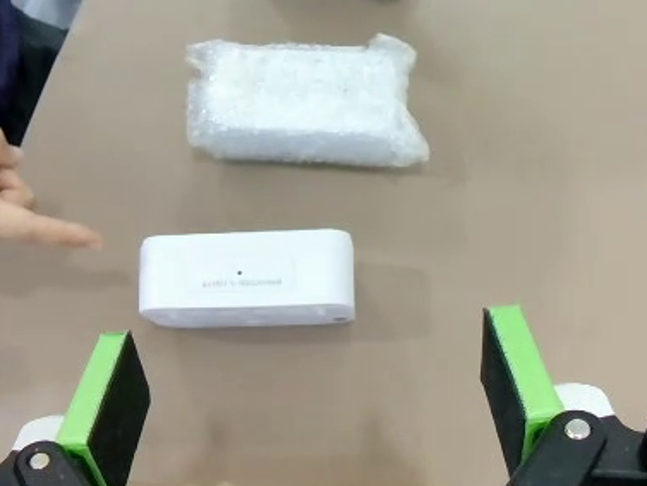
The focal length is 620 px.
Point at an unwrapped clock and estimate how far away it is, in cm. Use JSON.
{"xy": [249, 280], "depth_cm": 36.4}
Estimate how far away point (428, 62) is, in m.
0.51
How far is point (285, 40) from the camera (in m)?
0.54
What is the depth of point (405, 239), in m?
0.45
